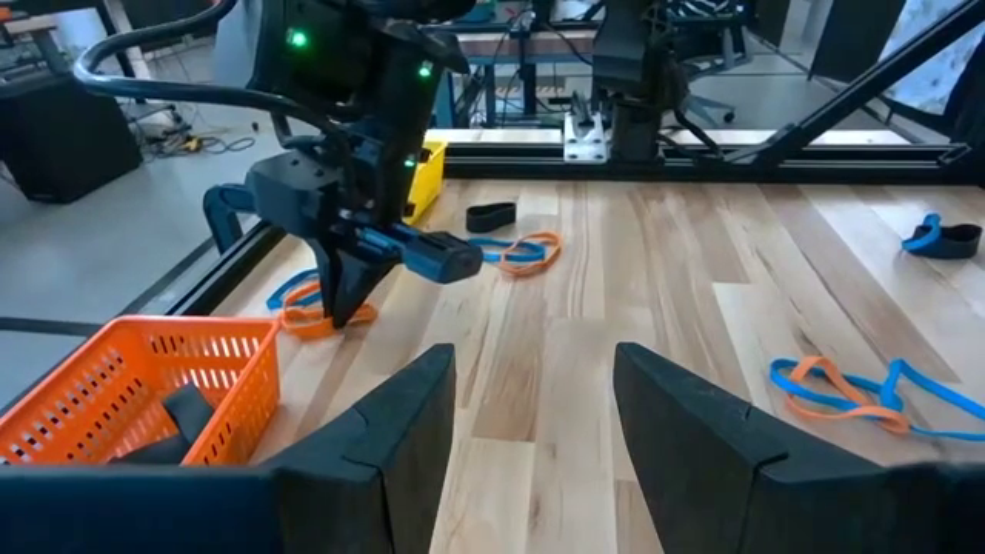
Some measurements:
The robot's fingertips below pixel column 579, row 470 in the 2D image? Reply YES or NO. NO.
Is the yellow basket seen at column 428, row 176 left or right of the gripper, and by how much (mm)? Roughly 83 mm left for the yellow basket seen at column 428, row 176.
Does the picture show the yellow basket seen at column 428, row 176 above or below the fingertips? The yellow basket seen at column 428, row 176 appears above the fingertips in the picture.
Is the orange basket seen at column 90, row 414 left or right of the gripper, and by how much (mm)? Roughly 246 mm left for the orange basket seen at column 90, row 414.
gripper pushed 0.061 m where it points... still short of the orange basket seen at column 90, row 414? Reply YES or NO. YES
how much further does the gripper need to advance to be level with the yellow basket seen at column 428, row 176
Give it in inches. Close to 17.3 in.
